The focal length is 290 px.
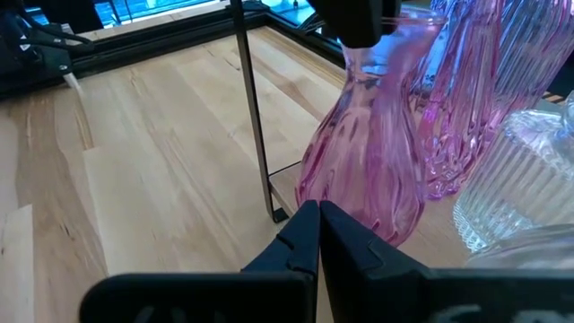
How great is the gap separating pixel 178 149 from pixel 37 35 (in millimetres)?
303

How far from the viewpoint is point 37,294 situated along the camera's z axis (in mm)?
191

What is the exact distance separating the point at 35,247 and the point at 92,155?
100 millimetres

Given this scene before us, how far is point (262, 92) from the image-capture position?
357 millimetres

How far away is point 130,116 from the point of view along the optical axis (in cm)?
33.3

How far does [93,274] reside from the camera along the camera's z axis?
0.200m

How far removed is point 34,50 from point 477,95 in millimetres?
509

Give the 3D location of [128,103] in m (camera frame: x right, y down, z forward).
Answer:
(-0.199, -0.071, 0.352)

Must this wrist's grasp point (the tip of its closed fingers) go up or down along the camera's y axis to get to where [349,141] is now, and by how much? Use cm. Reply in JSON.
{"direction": "up", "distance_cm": 2.6}

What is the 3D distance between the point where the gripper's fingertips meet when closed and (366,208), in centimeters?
2.1

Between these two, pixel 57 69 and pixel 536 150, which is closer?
pixel 536 150

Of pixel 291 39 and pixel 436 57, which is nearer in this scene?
pixel 436 57

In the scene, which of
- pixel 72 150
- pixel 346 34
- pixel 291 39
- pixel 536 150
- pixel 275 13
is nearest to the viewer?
pixel 346 34

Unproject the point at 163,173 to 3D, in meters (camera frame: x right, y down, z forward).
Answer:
(-0.118, 0.011, 0.266)

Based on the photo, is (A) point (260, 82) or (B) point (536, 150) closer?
(B) point (536, 150)

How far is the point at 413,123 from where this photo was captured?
4.54 inches

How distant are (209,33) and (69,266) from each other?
1.280 ft

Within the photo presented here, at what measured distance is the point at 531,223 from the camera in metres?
0.118

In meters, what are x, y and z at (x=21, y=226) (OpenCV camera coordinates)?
(-0.216, 0.052, 0.229)

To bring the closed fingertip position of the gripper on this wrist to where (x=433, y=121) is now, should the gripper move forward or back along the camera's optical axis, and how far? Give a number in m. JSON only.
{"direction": "forward", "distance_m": 0.038}

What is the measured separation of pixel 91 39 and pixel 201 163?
0.363 metres

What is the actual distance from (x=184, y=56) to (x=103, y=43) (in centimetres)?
12.2

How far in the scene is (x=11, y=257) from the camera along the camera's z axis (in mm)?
210

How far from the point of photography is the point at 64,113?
0.342 m

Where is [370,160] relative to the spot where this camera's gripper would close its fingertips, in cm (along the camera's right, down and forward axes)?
(2.0, -1.9, 0.3)

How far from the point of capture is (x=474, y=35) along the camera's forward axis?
0.129m

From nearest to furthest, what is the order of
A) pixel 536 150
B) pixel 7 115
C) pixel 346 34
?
1. pixel 346 34
2. pixel 536 150
3. pixel 7 115
